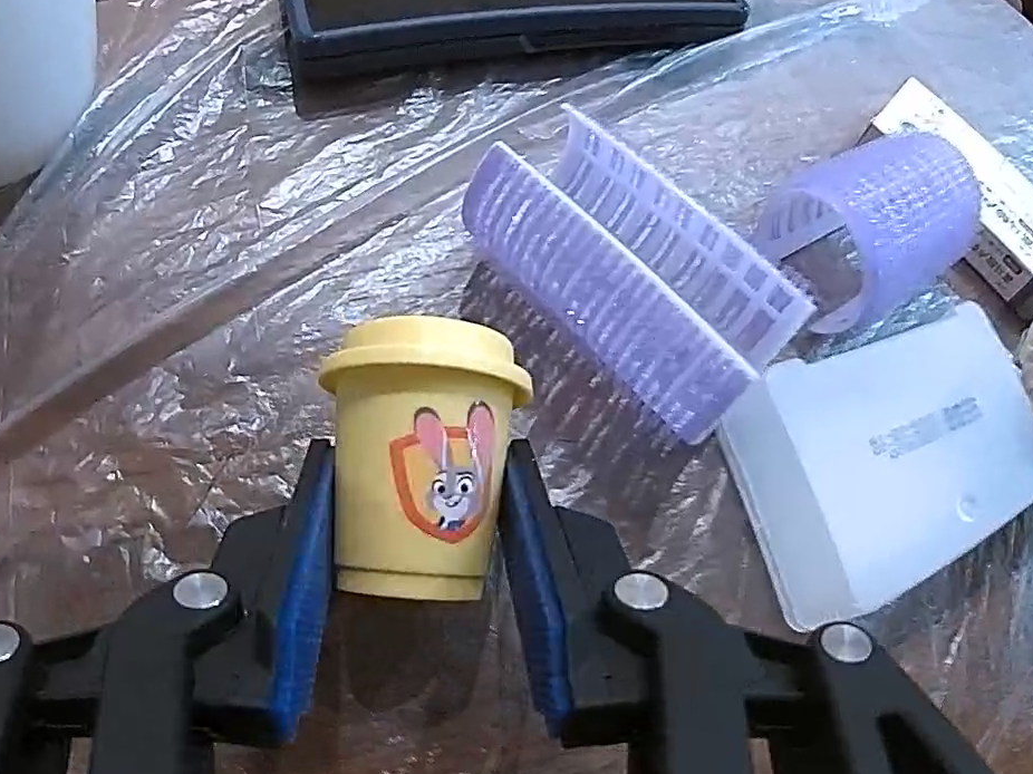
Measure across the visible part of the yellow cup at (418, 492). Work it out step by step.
Physical size ~ 4.5 cm
Opposite edges: (413, 600), (428, 316)
Apparent size = sqrt((428 - 413)**2 + (600 - 316)**2) = 284 px
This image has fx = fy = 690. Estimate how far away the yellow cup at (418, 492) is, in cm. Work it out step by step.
Depth = focal length * physical size / apparent size = 690 * 4.5 / 284 = 10.9 cm
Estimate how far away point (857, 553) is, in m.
0.101
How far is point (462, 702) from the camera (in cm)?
11.1
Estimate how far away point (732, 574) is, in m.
0.123
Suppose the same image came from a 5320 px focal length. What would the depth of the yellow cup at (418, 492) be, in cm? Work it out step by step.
Depth = focal length * physical size / apparent size = 5320 * 4.5 / 284 = 84.3 cm
